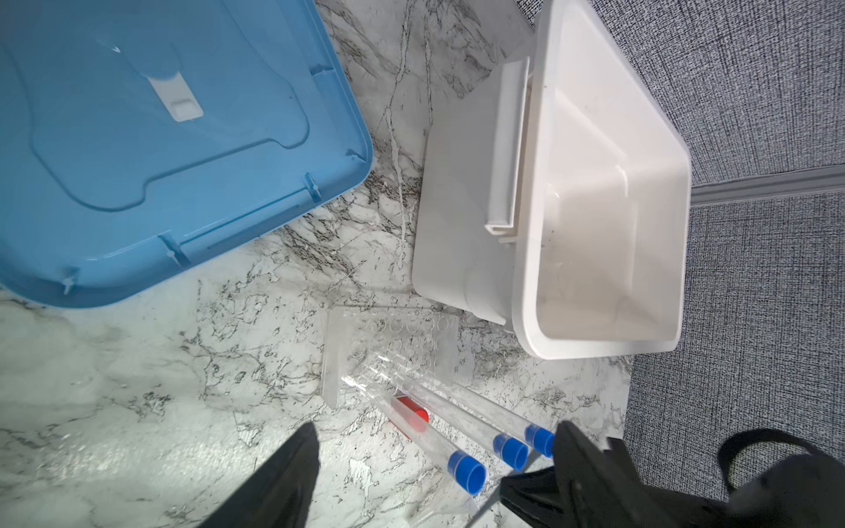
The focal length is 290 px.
Between the white bin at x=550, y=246 and the blue lid at x=468, y=471, the end-of-arm tool is nearest to the blue lid.
